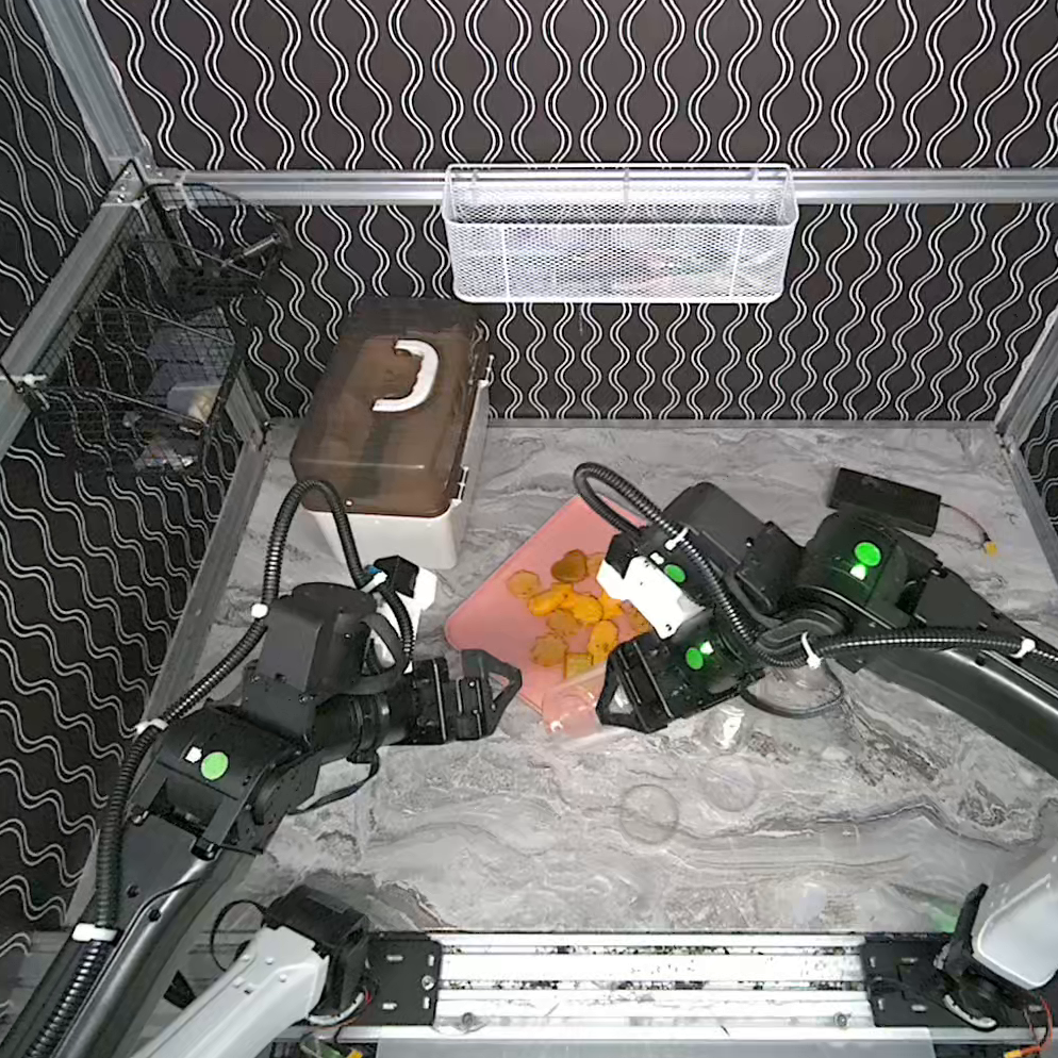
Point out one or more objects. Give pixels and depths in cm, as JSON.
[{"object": "aluminium base rail", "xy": [400, 980], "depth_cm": 75.7}, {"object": "white wire basket", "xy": [587, 225], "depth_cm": 60.8}, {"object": "black wire basket", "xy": [134, 349], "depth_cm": 95.6}, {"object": "brown lid storage box", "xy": [390, 425], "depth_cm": 108.7}]
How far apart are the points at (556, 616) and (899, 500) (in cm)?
51.7
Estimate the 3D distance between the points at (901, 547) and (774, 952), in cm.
53.0
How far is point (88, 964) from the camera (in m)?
0.408
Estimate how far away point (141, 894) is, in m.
0.431
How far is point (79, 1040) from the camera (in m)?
0.402
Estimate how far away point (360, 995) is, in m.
0.736
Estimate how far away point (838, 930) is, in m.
0.795
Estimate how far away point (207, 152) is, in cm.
94.2
